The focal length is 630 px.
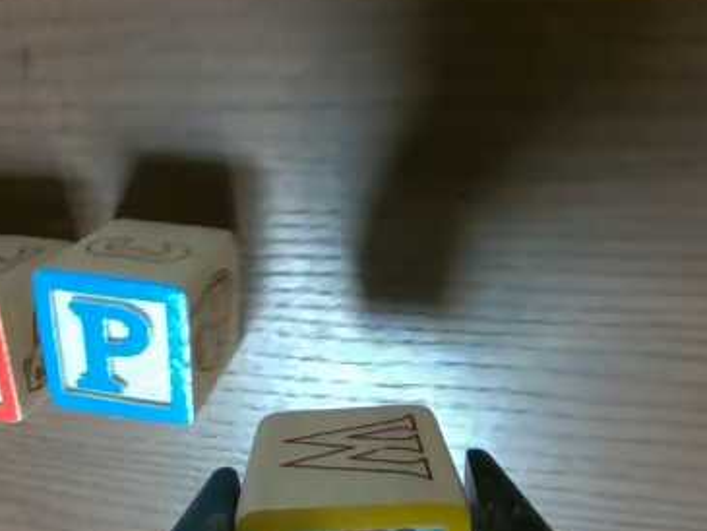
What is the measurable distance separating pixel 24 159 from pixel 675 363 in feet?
0.482

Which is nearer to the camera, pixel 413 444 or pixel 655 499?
pixel 413 444

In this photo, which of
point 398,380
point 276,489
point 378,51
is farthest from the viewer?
point 398,380

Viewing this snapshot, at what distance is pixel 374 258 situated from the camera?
134mm

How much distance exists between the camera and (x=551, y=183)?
0.404 ft

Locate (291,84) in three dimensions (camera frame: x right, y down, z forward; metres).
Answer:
(-0.012, -0.035, 0.123)

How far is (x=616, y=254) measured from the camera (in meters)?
0.126

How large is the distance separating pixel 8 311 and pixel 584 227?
11.3 centimetres

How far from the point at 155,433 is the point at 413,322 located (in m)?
0.074

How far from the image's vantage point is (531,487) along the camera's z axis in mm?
148

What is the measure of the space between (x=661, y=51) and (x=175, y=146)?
94mm

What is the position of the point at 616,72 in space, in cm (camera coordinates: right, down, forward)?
(4.7, -3.4, 11.5)

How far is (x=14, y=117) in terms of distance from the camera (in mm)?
134

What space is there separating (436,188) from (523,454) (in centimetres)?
6.6

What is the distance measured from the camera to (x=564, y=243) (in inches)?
4.99

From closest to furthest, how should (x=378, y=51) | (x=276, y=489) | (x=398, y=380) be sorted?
(x=276, y=489) < (x=378, y=51) < (x=398, y=380)

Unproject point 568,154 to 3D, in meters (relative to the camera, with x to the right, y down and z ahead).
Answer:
(0.041, -0.021, 0.121)

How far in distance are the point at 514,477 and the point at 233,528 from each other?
89 millimetres

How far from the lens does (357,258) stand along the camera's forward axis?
134 mm

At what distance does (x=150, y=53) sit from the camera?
0.411ft

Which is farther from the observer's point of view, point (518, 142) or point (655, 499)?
point (655, 499)

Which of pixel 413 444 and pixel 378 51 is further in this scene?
pixel 378 51

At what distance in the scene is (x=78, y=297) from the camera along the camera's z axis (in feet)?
0.369
